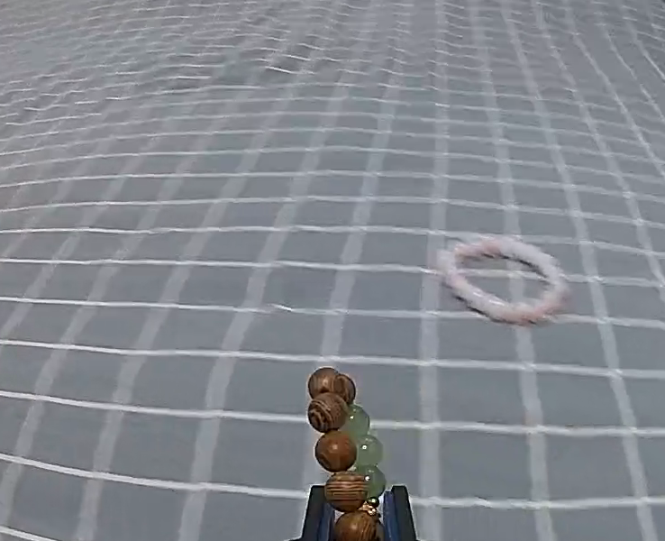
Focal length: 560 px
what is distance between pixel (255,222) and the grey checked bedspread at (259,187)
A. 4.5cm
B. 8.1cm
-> A
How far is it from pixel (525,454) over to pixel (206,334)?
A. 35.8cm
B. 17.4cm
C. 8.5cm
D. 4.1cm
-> B
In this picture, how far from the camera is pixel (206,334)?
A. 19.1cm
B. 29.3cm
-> B
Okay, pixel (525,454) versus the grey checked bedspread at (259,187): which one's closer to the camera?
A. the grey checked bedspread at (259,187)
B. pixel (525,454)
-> B
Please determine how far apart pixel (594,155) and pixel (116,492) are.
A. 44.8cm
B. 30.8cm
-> A
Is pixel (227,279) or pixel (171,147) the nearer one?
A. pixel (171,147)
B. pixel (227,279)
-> B
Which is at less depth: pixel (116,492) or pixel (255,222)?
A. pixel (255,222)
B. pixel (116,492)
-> B
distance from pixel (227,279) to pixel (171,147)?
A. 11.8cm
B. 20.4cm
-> B
